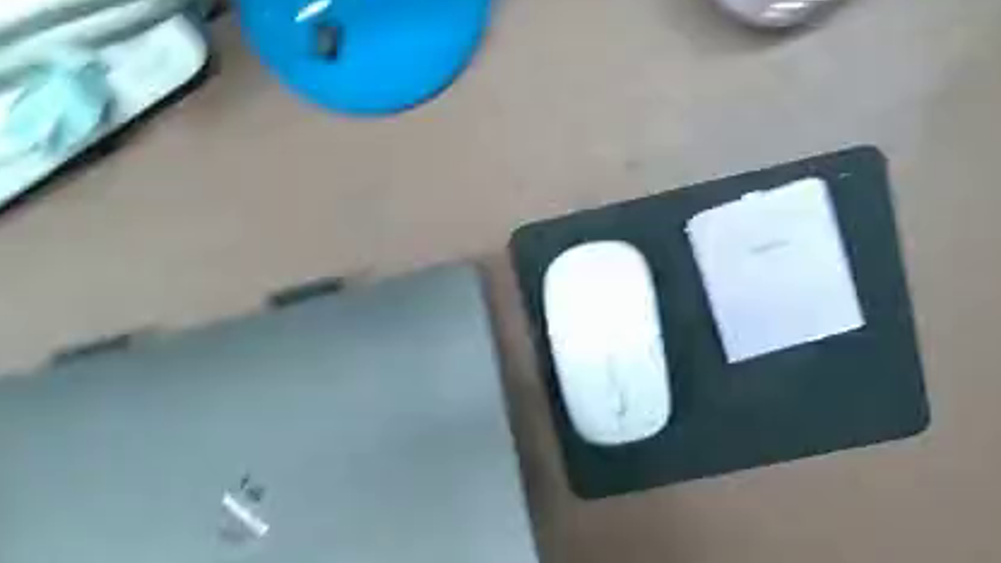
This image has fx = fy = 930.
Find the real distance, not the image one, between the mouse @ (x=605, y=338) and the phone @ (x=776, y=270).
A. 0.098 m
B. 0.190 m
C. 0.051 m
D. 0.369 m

A.

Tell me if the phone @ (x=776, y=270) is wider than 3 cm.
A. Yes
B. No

A.

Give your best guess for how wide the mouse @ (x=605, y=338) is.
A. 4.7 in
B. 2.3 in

B.

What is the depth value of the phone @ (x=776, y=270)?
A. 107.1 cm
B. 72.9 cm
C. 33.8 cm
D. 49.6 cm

D.

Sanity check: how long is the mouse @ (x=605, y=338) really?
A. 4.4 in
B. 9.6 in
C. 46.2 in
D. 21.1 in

A.

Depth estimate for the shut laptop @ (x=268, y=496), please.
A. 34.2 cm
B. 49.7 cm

B.

